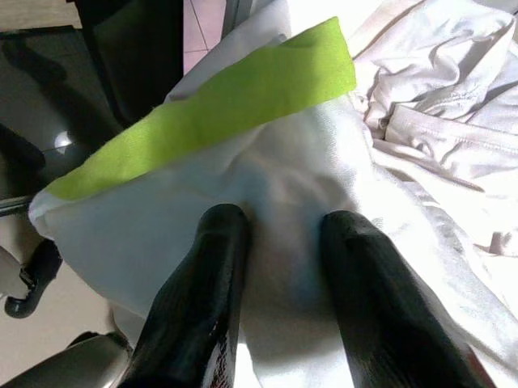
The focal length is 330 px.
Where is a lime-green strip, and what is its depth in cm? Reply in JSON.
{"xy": [290, 77], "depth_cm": 11.3}
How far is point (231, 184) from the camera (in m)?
0.11
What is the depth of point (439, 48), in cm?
21.9
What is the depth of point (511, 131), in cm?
19.4
